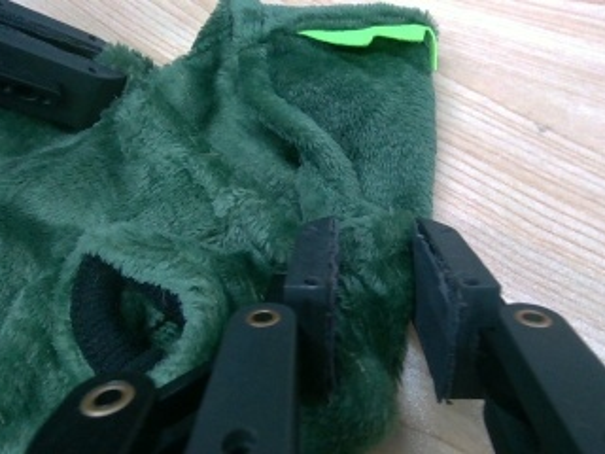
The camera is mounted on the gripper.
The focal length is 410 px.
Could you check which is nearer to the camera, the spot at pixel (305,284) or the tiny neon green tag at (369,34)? The spot at pixel (305,284)
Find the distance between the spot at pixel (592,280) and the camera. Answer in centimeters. 10.1 centimeters
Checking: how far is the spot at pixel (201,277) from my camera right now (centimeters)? 8.2 centimeters
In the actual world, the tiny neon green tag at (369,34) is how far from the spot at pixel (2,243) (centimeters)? 11.3 centimeters
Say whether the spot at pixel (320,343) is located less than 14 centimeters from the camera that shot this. Yes
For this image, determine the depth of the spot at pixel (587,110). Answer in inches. 4.8 inches
